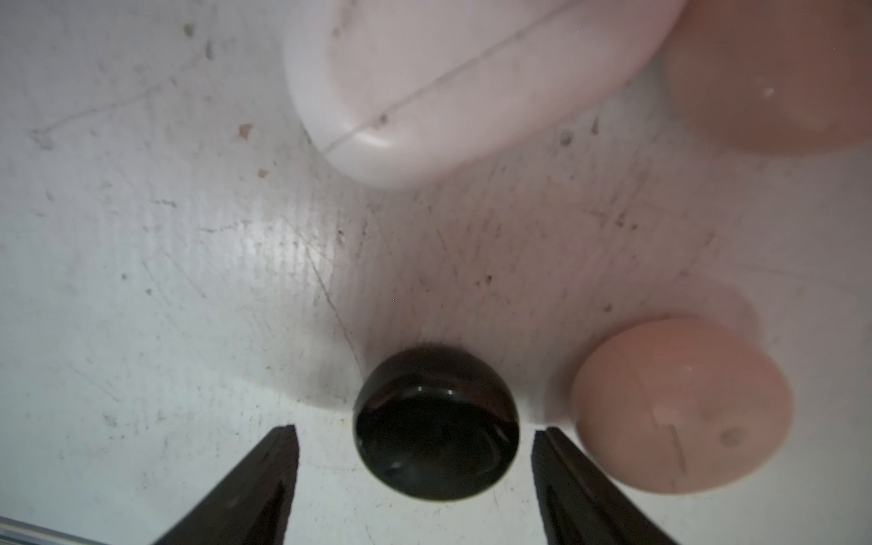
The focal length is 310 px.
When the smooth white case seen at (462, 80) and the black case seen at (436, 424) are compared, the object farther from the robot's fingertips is the smooth white case.
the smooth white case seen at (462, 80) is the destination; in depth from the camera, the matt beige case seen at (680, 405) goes closer
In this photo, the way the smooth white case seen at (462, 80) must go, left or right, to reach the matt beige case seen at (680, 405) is right.
